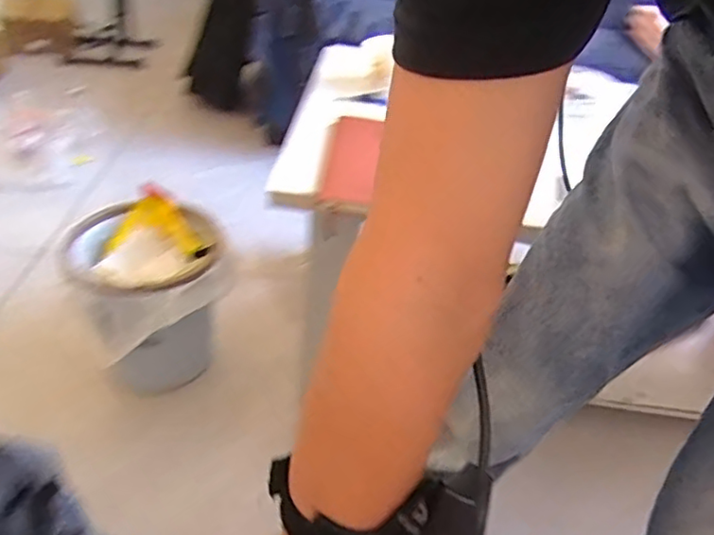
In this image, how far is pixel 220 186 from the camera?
1728mm

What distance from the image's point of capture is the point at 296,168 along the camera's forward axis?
937 mm

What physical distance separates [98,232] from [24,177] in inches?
31.72

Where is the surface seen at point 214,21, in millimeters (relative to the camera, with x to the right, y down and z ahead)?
(-426, -735, 1798)

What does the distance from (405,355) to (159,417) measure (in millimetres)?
976

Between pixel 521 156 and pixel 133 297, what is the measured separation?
2.727 ft

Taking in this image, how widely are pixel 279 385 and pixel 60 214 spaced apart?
88.9cm

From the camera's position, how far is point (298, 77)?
5.522 ft

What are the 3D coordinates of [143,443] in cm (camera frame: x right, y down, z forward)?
(-38.1, 31.4, 109.0)

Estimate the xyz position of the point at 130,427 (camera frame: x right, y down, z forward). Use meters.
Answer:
(-0.406, 0.287, 1.096)

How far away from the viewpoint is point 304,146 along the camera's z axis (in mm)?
954

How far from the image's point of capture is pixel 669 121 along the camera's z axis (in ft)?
1.528

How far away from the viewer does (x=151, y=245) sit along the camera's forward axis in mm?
1095

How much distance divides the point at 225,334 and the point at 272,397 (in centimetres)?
16.6

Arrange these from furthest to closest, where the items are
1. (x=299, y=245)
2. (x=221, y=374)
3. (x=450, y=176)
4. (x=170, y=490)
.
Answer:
(x=299, y=245)
(x=221, y=374)
(x=170, y=490)
(x=450, y=176)

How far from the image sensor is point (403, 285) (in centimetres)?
24.4

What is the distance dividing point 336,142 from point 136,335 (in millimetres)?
441

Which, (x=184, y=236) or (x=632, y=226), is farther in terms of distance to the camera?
(x=184, y=236)

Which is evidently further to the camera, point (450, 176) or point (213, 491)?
point (213, 491)

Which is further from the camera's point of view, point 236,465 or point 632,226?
point 236,465

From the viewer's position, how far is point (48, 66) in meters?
2.419

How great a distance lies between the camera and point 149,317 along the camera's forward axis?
3.132 ft

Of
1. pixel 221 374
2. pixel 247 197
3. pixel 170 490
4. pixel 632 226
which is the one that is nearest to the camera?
pixel 632 226
